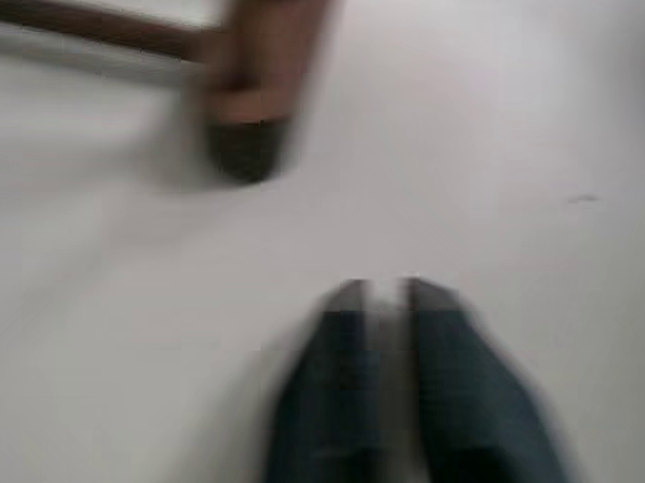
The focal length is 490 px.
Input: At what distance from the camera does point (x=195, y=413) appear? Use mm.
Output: 86
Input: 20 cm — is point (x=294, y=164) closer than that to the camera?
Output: yes
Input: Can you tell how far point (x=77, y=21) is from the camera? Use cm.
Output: 12.5
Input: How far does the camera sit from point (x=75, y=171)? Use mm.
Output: 116
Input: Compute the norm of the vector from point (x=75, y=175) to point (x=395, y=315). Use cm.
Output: 8.0
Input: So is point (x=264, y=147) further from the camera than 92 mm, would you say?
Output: yes
